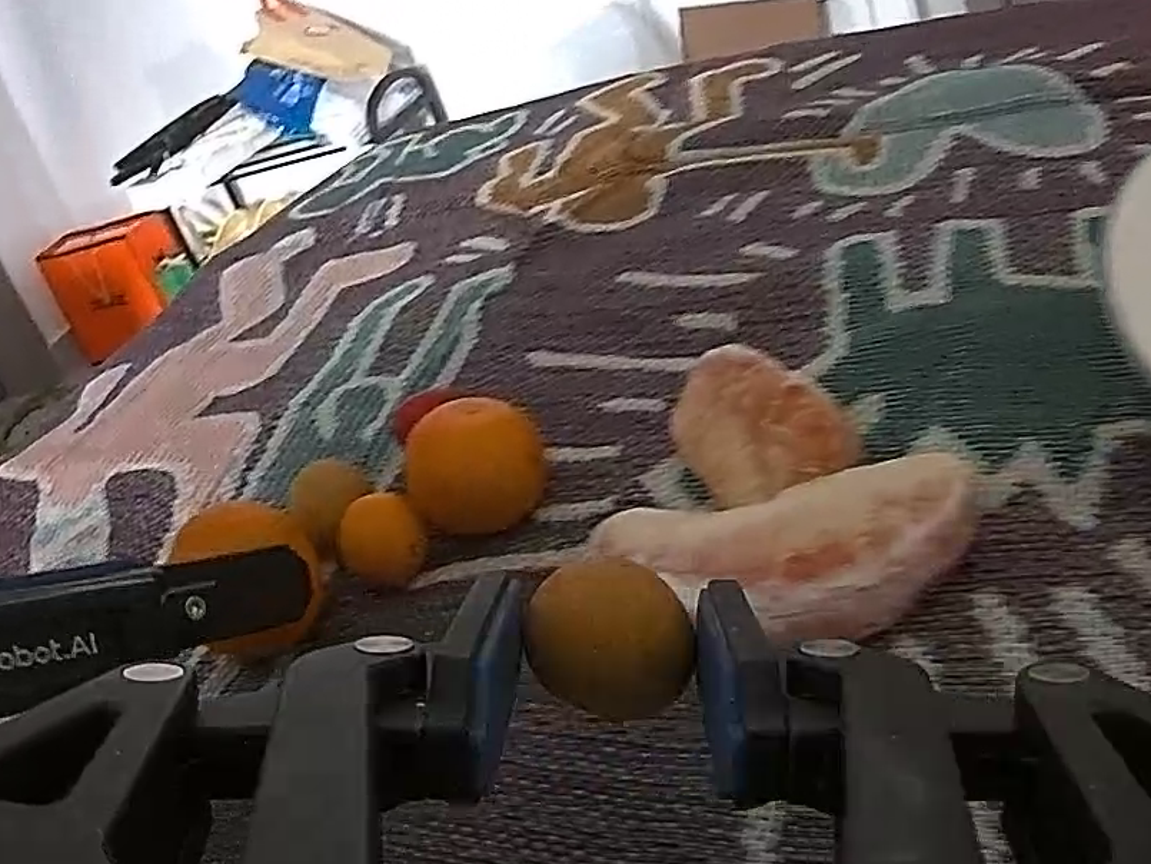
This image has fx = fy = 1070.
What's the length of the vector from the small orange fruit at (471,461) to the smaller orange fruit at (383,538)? 3.0 cm
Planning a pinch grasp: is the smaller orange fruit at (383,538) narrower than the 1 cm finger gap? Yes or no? No
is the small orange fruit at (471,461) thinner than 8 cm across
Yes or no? Yes
